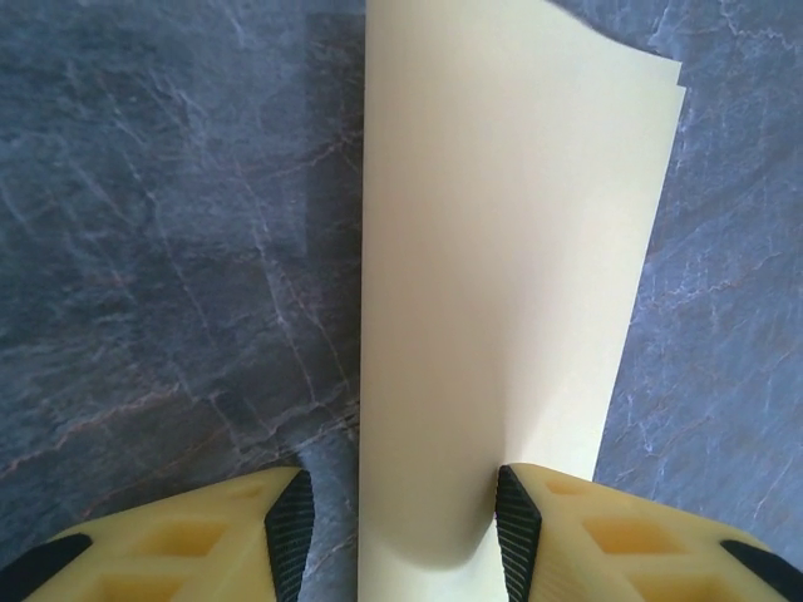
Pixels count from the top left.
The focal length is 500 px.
the sheet at 502,277 left or right of hand - Right.
end effector approach distance the sheet at 502,277 - 22 mm.
